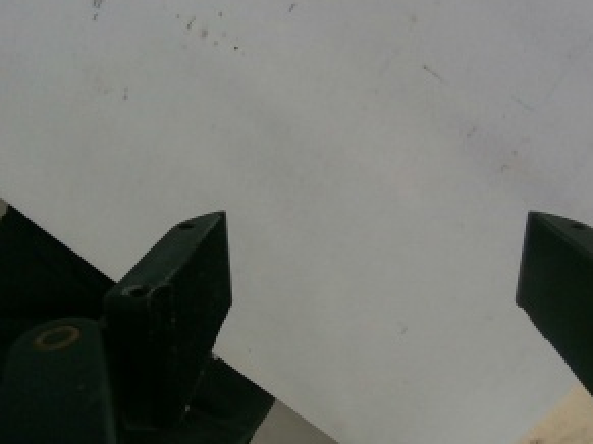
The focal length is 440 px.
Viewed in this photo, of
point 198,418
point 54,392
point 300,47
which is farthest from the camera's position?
point 198,418

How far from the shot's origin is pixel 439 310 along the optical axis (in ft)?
0.879

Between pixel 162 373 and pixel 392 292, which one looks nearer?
pixel 162 373

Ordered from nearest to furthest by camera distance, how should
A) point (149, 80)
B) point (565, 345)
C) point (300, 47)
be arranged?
point (565, 345) < point (300, 47) < point (149, 80)

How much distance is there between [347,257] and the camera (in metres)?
0.277

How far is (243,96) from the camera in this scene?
0.274m

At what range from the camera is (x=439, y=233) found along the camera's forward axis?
0.846 feet

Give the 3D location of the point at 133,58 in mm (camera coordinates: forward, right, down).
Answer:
(288, -103, -104)

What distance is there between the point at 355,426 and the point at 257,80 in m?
0.237

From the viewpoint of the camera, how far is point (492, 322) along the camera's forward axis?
26.0 centimetres

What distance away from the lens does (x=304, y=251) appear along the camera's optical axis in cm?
28.5

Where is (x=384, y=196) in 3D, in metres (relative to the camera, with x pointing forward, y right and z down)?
(0.262, 0.053, -0.015)

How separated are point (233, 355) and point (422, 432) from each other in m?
0.139

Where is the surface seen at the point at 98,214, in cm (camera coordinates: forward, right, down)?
(32.2, -13.7, -0.5)

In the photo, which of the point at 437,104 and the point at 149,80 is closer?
the point at 437,104

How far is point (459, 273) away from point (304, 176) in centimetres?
11.1

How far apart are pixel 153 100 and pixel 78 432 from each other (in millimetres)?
268

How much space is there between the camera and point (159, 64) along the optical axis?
284 mm

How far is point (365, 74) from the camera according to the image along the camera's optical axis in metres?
0.250

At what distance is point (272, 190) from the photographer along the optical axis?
0.924 ft

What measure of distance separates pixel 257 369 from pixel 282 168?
14.3cm

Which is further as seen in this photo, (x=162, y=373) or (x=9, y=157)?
(x=9, y=157)

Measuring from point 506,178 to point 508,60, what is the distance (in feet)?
0.210
